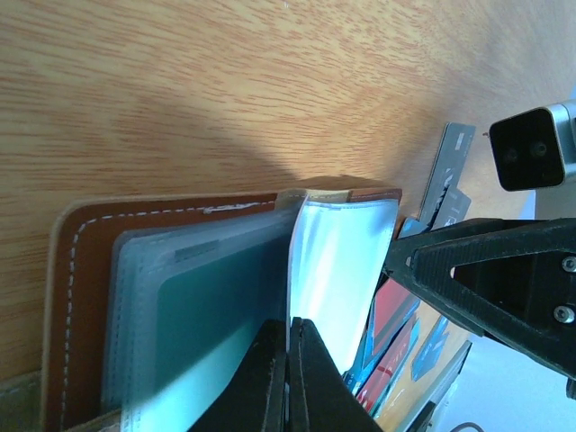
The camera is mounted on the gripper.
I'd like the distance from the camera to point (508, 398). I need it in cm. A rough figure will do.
Relative to the camera, point (508, 398) sits at a depth of 68 centimetres.
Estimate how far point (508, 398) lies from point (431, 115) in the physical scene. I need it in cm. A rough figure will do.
The estimated distance from point (508, 398) to point (431, 115) is 74 centimetres.
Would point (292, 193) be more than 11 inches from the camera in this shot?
No
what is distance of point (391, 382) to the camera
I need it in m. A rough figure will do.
From the viewpoint of this photo, point (391, 382) is 0.30 metres away.
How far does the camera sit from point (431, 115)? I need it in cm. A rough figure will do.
The range from the camera to point (431, 115) is 18 centimetres.
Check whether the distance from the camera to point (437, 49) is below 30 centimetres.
Yes
